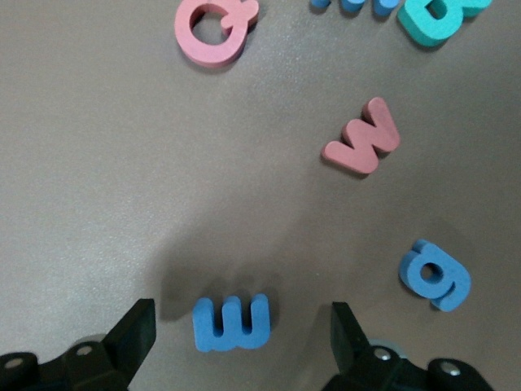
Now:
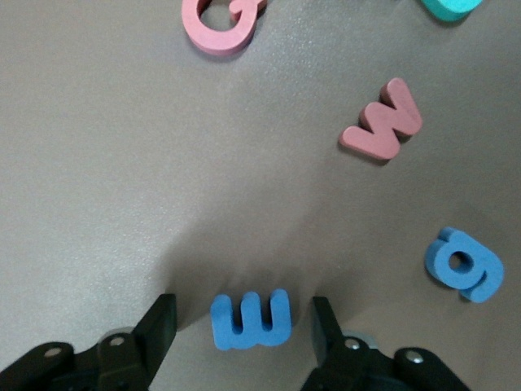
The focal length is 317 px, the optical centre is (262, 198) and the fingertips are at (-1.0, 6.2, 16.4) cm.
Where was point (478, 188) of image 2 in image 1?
[450, 203]
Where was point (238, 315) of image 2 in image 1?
[220, 318]
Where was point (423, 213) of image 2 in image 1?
[399, 225]
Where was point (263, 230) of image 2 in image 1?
[246, 236]
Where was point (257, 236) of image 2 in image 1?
[240, 242]
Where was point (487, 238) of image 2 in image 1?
[456, 251]
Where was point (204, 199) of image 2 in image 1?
[190, 205]
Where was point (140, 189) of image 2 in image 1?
[128, 193]
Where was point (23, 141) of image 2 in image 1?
[12, 141]
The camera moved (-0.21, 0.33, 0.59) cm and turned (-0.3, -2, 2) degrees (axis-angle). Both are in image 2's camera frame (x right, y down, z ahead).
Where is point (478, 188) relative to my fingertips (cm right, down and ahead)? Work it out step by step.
Same point in image 1: (450, 203)
Lens distortion: small
Without the rotation = (450, 203) rotated by (0.3, 2, -2) degrees = (465, 195)
Shift in x = 465 - 478 = -13 px
Pixels from centre = 465 - 262 = 203 px
Depth = (focal length * move right - pixels from centre * move ahead) / shift = (317 * (-0.21) - 203 * 0.59) / (-13) = (-66.57 - 119.77) / (-13) = -186.34 / (-13) = 14.3 cm
Right of the camera = (x - centre x) * depth / focal length = (478 - 262) * 14.3 / 317 = 9.7 cm
Down from the camera = (y - centre y) * depth / focal length = (188 - 198) * 14.3 / 317 = -0.5 cm
From the fingertips = (right, down, depth) - fingertips = (9.7, -0.5, 14.3) - (-1.0, 6.2, 16.4) = (10.7, -6.7, -2.1) cm
Between the fingers? no
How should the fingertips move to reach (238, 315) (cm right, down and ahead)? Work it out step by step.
Same point in image 1: (220, 318)
Lens distortion: small
Without the rotation = (220, 318) rotated by (0.3, 2, -2) degrees = (235, 317)
Shift in x = 235 - 238 = -3 px, too small to triangulate
Depth ≈ 15.1 cm
Right of the camera = (x - centre x) * depth / focal length = (238 - 262) * 15.1 / 317 = -1.1 cm
Down from the camera = (y - centre y) * depth / focal length = (315 - 198) * 15.1 / 317 = 5.6 cm
From the fingertips = (right, down, depth) - fingertips = (-1.1, 5.6, 15.1) - (-1.0, 6.2, 16.4) = (-0.1, -0.6, -1.3) cm
Between the fingers? yes
